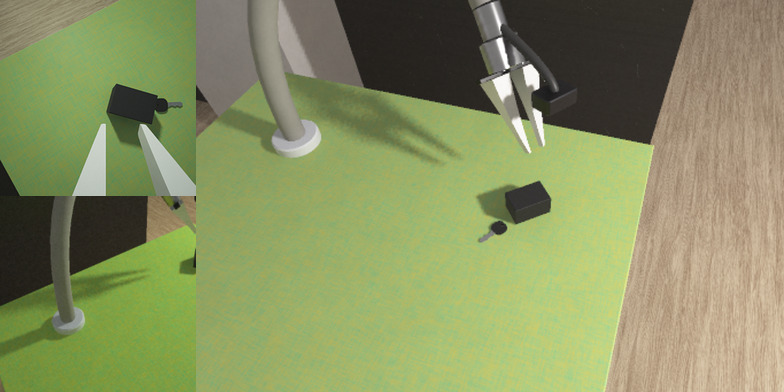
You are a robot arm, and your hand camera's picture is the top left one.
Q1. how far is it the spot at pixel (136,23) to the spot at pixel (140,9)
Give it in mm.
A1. I'd say 32 millimetres.

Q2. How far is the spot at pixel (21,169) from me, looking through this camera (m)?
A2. It's about 0.169 metres away.

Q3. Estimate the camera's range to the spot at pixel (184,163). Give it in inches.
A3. 6.9 inches.

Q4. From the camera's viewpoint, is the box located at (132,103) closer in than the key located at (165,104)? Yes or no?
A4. Yes

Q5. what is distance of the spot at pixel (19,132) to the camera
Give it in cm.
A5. Approximately 17.5 centimetres.

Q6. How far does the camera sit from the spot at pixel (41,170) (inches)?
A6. It's roughly 6.7 inches from the lens.

